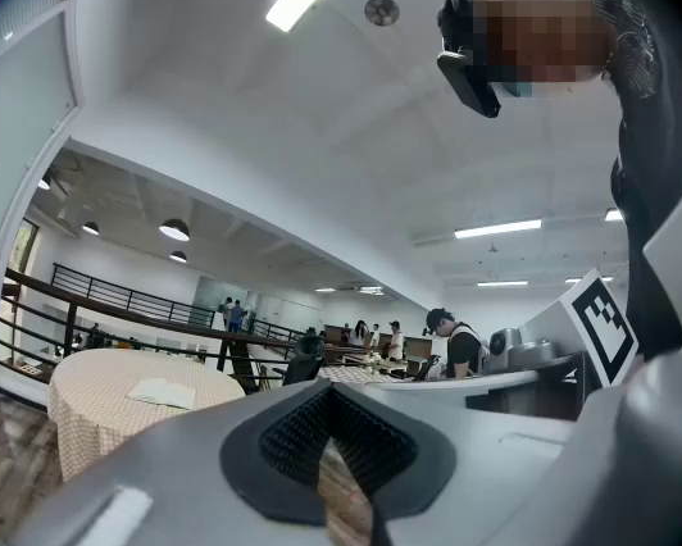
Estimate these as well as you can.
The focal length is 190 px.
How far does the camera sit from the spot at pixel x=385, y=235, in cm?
about 398.2 centimetres

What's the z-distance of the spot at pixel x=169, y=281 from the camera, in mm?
about 5647 millimetres

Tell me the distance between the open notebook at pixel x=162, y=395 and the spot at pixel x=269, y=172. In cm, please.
about 242.4 centimetres

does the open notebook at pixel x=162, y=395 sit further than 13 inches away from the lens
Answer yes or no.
yes

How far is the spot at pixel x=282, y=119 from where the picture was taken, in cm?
about 239.3 centimetres

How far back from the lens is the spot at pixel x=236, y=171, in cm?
about 184.8 centimetres

